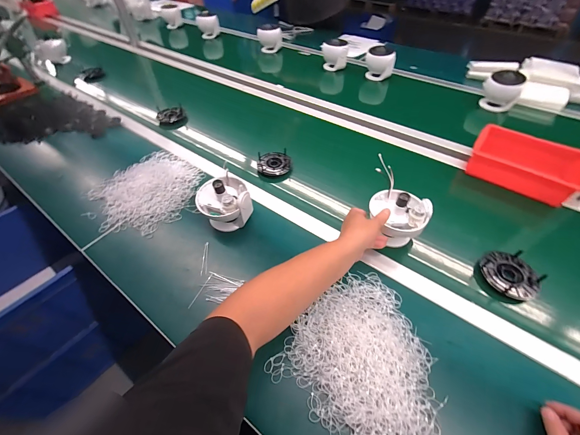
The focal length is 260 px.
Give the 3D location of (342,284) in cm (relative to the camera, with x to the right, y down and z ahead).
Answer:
(10.5, 13.3, 51.9)

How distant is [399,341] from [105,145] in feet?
3.44

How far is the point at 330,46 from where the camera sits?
3.677 ft

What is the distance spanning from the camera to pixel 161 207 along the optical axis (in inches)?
25.95

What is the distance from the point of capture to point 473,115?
1015 mm

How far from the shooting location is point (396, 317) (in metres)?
0.48

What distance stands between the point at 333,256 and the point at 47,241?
1221mm

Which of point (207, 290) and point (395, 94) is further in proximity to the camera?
point (395, 94)

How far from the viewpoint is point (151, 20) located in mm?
1788

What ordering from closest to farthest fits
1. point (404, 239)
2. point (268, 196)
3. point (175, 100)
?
1. point (404, 239)
2. point (268, 196)
3. point (175, 100)

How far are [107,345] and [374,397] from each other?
1049 millimetres

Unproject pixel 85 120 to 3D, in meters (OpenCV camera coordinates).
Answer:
(-0.724, -0.343, 0.925)

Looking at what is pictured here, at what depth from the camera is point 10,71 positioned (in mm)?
1024

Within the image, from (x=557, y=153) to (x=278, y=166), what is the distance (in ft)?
2.46

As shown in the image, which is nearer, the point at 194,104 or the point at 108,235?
the point at 108,235

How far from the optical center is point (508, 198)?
2.313 ft

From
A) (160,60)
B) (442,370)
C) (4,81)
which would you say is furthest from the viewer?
(160,60)

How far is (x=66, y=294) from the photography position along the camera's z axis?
0.77 m

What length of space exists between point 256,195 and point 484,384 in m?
0.55

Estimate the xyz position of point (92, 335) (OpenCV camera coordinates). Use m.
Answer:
(-0.707, 0.423, 0.931)

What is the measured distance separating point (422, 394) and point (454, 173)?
2.151 feet

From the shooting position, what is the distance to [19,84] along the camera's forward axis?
3.476ft
